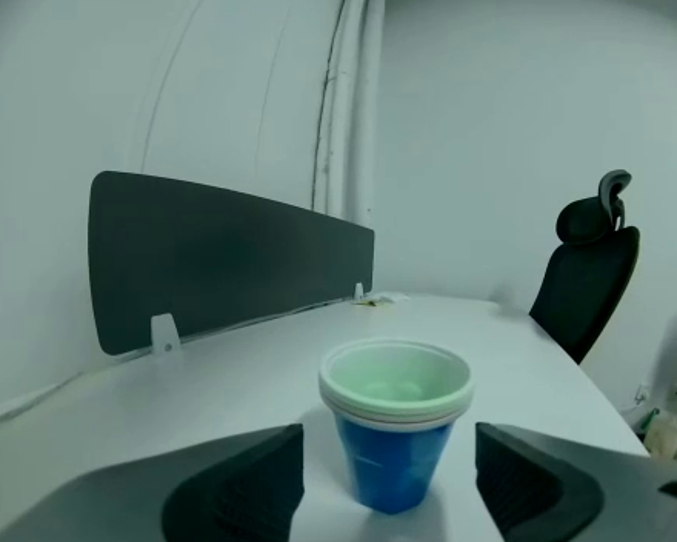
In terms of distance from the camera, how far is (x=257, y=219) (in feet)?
1.552

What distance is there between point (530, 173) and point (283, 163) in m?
0.951

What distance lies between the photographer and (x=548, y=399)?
159 mm

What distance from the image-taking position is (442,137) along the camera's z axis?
907mm

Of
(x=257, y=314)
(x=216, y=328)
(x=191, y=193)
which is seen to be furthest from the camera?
(x=257, y=314)

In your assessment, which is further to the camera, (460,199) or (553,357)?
(460,199)

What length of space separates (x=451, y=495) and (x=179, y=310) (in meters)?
0.422

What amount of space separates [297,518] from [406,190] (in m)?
1.049

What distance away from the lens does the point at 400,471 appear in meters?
0.077

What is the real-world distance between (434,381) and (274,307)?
1.482 ft

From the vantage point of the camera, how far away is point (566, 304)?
371mm

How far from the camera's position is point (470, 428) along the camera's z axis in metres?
0.146

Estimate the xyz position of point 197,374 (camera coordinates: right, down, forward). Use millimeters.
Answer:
(-181, 120, 263)

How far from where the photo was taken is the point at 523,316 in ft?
1.790

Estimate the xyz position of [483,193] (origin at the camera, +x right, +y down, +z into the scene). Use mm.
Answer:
(585, -352, 849)

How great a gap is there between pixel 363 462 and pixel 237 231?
0.436 meters

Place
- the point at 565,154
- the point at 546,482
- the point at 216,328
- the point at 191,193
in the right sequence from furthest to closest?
the point at 565,154, the point at 216,328, the point at 191,193, the point at 546,482

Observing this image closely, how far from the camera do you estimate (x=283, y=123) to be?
69.2cm

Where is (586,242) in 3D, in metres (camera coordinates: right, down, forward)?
(0.594, -0.105, 0.377)

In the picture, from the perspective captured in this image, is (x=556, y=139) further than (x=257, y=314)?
Yes

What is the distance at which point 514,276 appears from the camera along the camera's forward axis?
0.798 m

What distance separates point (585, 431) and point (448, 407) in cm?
19.2

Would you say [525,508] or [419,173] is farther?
[419,173]
